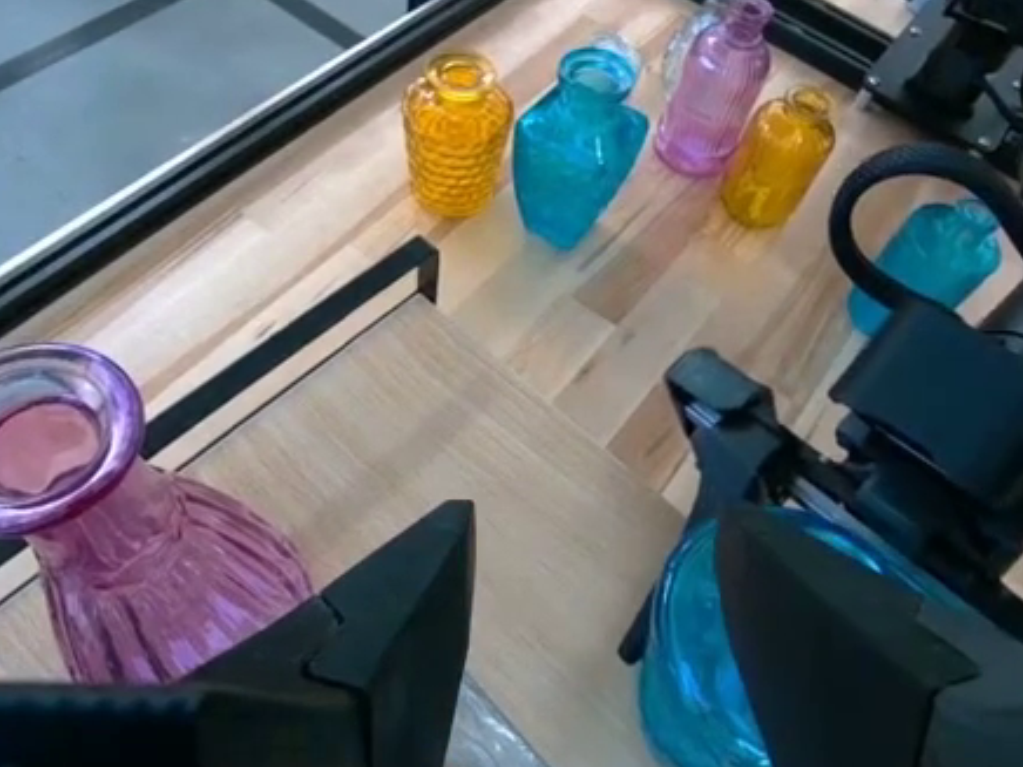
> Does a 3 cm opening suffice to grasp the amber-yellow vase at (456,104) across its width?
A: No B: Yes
A
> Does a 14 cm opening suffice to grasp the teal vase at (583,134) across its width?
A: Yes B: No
A
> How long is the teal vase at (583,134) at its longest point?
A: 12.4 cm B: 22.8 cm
A
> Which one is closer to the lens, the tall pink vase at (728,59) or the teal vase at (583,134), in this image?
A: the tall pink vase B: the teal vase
B
